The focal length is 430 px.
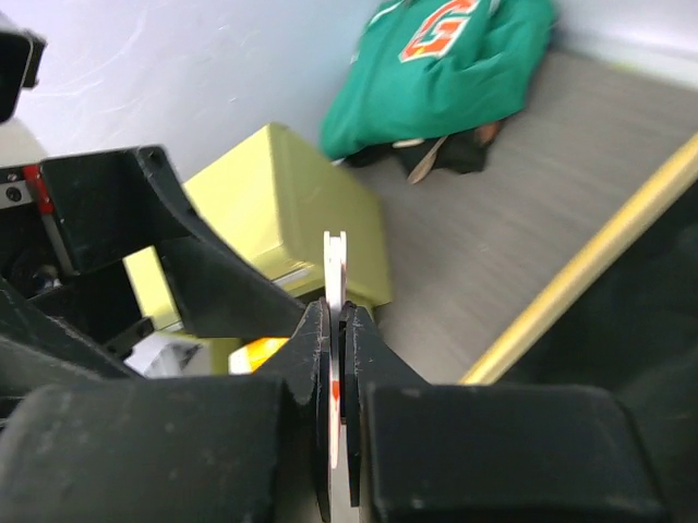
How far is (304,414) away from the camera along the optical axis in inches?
2.62

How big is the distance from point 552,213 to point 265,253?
283 mm

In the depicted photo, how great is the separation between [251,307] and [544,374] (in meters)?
0.25

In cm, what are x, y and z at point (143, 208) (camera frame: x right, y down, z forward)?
(-10.0, -2.5, 20.5)

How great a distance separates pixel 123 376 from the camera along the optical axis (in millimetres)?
129

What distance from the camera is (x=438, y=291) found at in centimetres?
47.3

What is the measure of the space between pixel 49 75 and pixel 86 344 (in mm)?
482

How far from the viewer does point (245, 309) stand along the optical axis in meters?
0.20

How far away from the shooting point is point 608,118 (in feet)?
1.38

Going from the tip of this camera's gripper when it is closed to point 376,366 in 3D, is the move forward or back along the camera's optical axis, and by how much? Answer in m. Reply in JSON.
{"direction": "back", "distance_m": 0.062}

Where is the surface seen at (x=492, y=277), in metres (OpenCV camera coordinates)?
(0.146, 0.017, 0.440)

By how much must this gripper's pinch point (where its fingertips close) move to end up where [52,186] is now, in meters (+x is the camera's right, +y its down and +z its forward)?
(-0.117, -0.048, 0.021)

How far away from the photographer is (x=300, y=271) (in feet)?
1.35

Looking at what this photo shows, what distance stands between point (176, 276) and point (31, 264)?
0.06 metres

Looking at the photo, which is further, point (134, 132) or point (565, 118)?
point (134, 132)

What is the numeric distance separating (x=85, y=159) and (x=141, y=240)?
0.04 m

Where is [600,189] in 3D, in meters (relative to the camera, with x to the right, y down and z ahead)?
(0.237, -0.068, 0.402)

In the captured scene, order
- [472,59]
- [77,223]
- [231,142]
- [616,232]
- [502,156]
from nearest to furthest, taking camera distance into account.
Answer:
1. [77,223]
2. [616,232]
3. [472,59]
4. [502,156]
5. [231,142]

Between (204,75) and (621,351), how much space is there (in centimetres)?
55.3

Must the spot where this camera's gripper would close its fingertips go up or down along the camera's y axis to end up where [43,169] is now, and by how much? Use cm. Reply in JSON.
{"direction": "up", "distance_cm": 5.4}

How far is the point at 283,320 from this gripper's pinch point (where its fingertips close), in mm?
60

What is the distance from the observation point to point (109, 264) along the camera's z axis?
0.628 ft

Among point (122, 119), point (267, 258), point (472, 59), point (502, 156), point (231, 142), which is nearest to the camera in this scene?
point (267, 258)

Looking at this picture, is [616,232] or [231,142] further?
[231,142]

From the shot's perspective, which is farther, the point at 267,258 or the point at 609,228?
the point at 267,258

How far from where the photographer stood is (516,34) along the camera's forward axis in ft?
1.44

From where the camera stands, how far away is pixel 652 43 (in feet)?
1.32
